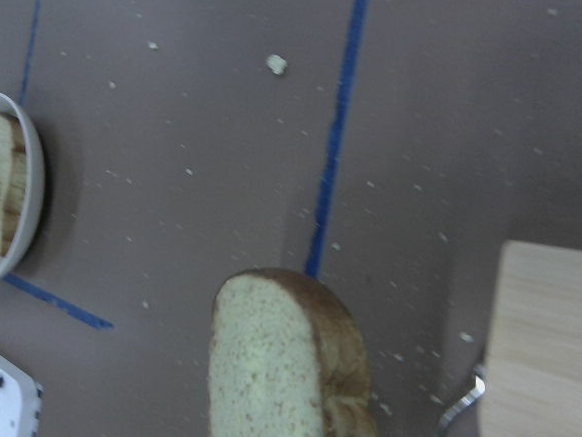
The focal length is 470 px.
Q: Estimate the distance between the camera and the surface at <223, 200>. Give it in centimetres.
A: around 33.6 cm
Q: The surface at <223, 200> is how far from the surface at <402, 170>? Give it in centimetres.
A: around 13.3 cm
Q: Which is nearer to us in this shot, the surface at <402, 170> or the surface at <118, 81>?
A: the surface at <402, 170>
